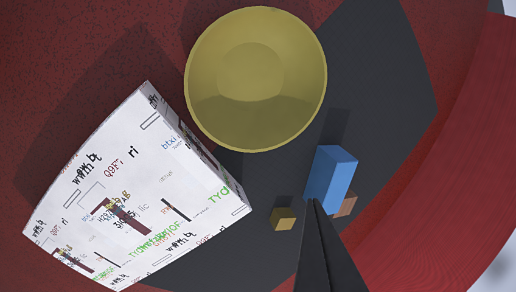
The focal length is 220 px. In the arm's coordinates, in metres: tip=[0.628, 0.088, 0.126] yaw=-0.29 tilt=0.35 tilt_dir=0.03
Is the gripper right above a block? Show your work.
Block: pixel (330, 177)
Spot straight below the gripper: (257, 133)
Error right in the image: about 0.081 m
Error up in the image: about -0.054 m
Image right, in the arm's axes = (cos(yaw), sin(yaw)) = (cos(-0.29), sin(-0.29)) = (0.958, -0.286)
Image up, in the arm's axes = (-sin(yaw), cos(yaw)) = (0.286, 0.958)
Move = error right * image right + error up * image up = 0.081 * (0.958, -0.286) + (-0.054) * (0.286, 0.958) = (0.062, -0.075) m
Goal = tip + move = (0.628, 0.088) + (0.062, -0.075) = (0.690, 0.013) m
Length of the move = sqrt(0.062^2 + (-0.075)^2) = 0.097 m
Lined up (within 0.02 m)? 0.097 >= 0.02, so no
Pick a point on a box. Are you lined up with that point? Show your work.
Box: pixel (135, 196)
Spot straight below the gripper: (257, 133)
Error right in the image: about -0.118 m
Error up in the image: about -0.032 m
Image right, in the arm's axes = (cos(yaw), sin(yaw)) = (cos(-0.29), sin(-0.29)) = (0.958, -0.286)
Image up, in the arm's axes = (-sin(yaw), cos(yaw)) = (0.286, 0.958)
Move = error right * image right + error up * image up = -0.118 * (0.958, -0.286) + (-0.032) * (0.286, 0.958) = (-0.122, 0.003) m
Goal = tip + move = (0.628, 0.088) + (-0.122, 0.003) = (0.506, 0.091) m
Length of the move = sqrt((-0.122)^2 + 0.003^2) = 0.122 m
Lined up (within 0.02 m)? 0.122 >= 0.02, so no
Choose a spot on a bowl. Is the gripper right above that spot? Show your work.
Bowl: pixel (255, 79)
Spot straight below the gripper: (257, 133)
Error right in the image: about 0.002 m
Error up in the image: about 0.049 m
Image right, in the arm's axes = (cos(yaw), sin(yaw)) = (cos(-0.29), sin(-0.29)) = (0.958, -0.286)
Image up, in the arm's axes = (-sin(yaw), cos(yaw)) = (0.286, 0.958)
Move = error right * image right + error up * image up = 0.002 * (0.958, -0.286) + 0.049 * (0.286, 0.958) = (0.016, 0.046) m
Goal = tip + move = (0.628, 0.088) + (0.016, 0.046) = (0.644, 0.134) m
Length of the move = sqrt(0.016^2 + 0.046^2) = 0.049 m
Lined up (within 0.02 m)? 0.049 >= 0.02, so no
